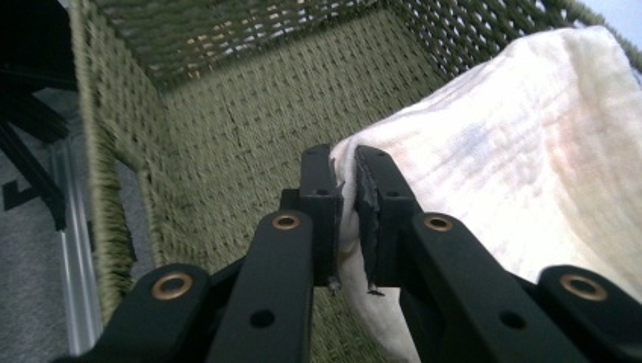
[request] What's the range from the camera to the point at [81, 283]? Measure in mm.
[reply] 926 millimetres.
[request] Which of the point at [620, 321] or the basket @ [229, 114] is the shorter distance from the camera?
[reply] The point at [620, 321].
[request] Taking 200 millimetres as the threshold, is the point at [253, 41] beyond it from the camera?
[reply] Yes.
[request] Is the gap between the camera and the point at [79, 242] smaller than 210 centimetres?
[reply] Yes.
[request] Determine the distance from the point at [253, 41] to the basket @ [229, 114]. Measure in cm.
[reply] 8.4 centimetres.
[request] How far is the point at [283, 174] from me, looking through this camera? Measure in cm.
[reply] 27.3 centimetres.
